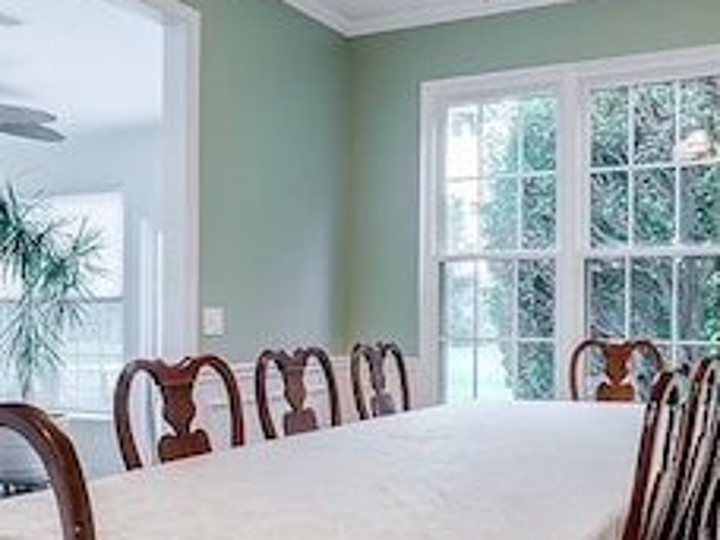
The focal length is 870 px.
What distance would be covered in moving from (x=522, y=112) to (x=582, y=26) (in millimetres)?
525

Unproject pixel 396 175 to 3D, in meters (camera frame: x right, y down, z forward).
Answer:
(0.22, -0.52, 4.90)

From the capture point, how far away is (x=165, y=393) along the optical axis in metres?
2.48

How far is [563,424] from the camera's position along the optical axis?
110 inches

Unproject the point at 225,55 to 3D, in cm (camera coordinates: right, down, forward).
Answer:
(-60, -98, 415)

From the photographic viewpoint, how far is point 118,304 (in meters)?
7.54

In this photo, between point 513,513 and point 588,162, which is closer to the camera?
point 513,513

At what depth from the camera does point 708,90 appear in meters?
4.12

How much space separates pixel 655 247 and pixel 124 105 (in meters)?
4.47

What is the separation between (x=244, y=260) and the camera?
421 centimetres

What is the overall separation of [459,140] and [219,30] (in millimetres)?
1444

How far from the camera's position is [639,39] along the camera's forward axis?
426cm

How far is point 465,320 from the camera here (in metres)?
4.71

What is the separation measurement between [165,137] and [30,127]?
7.15 ft

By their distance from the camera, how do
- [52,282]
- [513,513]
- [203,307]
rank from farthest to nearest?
[52,282]
[203,307]
[513,513]

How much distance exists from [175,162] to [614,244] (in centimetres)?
215

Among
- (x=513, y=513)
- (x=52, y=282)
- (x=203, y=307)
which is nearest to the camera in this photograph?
(x=513, y=513)

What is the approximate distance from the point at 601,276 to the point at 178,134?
7.06 feet

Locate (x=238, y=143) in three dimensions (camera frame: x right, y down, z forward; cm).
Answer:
(-55, -58, 420)

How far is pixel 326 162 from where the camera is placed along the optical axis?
485 centimetres

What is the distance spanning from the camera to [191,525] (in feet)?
5.02

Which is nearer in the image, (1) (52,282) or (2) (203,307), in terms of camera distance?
(2) (203,307)
